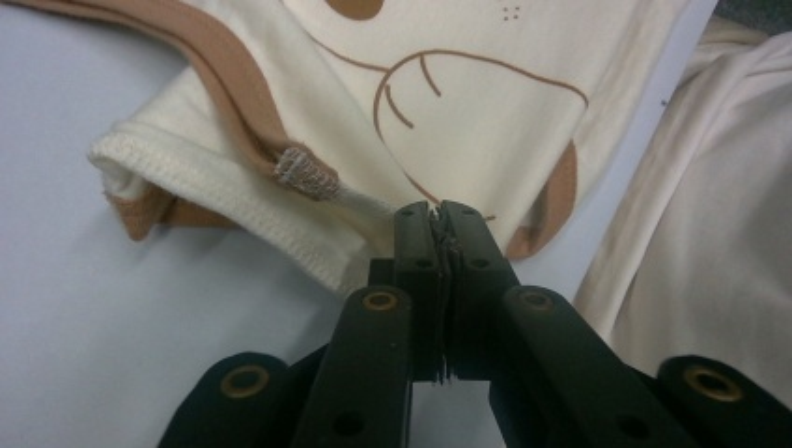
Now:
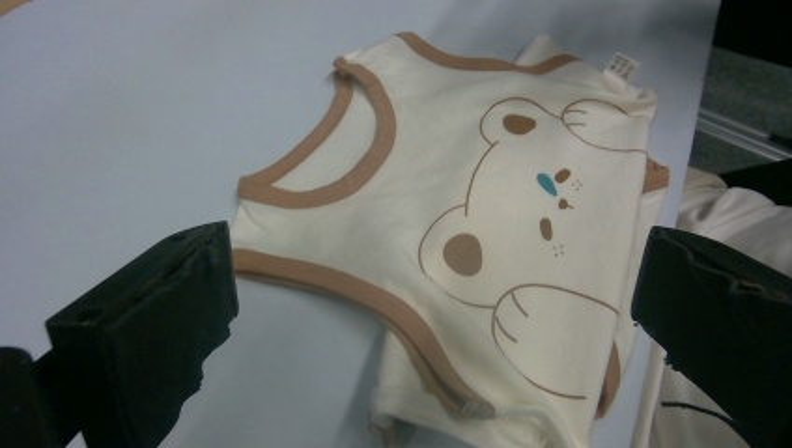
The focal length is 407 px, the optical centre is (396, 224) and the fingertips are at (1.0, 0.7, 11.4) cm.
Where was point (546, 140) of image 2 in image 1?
out of view
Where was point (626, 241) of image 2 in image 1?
[622, 16]
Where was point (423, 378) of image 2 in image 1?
[228, 135]
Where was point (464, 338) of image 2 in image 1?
[317, 97]
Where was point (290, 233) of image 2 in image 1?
out of view
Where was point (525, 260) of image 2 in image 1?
[455, 17]
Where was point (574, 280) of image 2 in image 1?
[526, 56]
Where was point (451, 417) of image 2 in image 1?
[256, 192]
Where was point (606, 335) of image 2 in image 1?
[559, 128]
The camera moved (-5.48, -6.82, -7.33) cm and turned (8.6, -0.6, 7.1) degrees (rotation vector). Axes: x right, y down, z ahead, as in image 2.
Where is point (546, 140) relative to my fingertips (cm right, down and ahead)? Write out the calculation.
Match in image 1: out of view, so can't triangulate
Depth by eye ≈ 26.2 cm
Right of the camera = (x - centre x) * depth / focal length = (546 - 396) * 26.2 / 407 = 9.7 cm
Down from the camera = (y - centre y) * depth / focal length = (140 - 224) * 26.2 / 407 = -5.4 cm
From the fingertips = (right, down, depth) - fingertips = (9.7, -5.4, 26.2) - (1.0, 0.7, 11.4) = (8.7, -6.1, 14.8) cm
Between the fingers? no
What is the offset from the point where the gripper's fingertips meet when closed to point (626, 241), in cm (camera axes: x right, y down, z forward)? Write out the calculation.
Match in image 1: (622, 16)
Lens distortion: small
Without the rotation = (622, 16) rotated by (-8.6, 0.6, -7.1) degrees = (590, 63)
Shift in y = 63 - 241 = -178 px
Pixels from centre = 63 - 224 = -161 px
Depth = (focal length * move down - pixels from centre * move ahead) / shift = (407 * (-6.82) - (-161) * (-7.33)) / (-178) = (-2775.74 - 1180.13) / (-178) = -3955.87 / (-178) = 22.2 cm
Right of the camera ≈ 12.7 cm
Down from the camera ≈ 0.9 cm
From the fingertips = (right, down, depth) - fingertips = (12.7, 0.9, 22.2) - (1.0, 0.7, 11.4) = (11.7, 0.2, 10.8) cm
Between the fingers? no
